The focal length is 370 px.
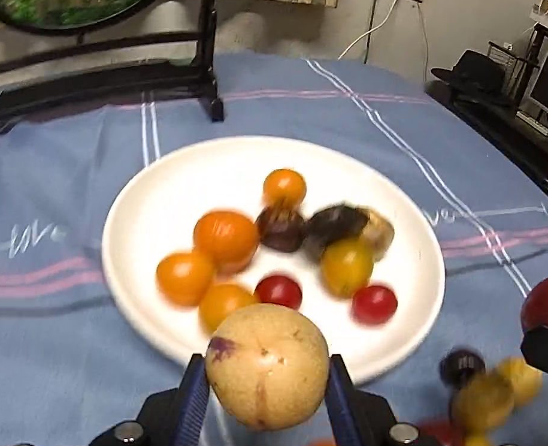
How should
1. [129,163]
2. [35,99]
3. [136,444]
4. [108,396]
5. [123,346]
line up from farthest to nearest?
[35,99], [129,163], [123,346], [108,396], [136,444]

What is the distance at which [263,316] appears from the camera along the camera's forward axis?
11.1 cm

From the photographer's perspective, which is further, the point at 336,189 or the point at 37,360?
the point at 336,189

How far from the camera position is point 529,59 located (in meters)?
1.207

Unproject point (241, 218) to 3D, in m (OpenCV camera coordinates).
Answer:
(-0.023, -0.003, 0.253)

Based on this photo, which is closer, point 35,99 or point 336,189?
point 336,189

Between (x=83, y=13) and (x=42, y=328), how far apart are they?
15.13 inches

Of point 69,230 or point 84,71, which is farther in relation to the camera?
point 84,71

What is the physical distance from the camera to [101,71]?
43.2cm

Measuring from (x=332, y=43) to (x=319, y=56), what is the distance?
0.065 m

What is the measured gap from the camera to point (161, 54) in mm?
1019

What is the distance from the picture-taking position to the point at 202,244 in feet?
0.794

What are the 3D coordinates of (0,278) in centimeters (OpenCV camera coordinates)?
(-21.7, 3.7, 23.1)

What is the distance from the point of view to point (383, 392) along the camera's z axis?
210mm

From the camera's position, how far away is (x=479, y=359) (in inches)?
8.31

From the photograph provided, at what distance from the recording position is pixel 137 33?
3.126 feet

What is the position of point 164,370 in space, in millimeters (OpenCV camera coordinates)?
(-67, 89, 204)

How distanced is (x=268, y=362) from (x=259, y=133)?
376 millimetres

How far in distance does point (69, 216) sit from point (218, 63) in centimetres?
44.4

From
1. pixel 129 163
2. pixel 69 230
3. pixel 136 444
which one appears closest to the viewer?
pixel 136 444

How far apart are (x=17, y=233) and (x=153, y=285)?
5.81 inches

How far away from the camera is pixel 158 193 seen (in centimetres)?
30.1

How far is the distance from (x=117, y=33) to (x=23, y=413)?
1.076 metres
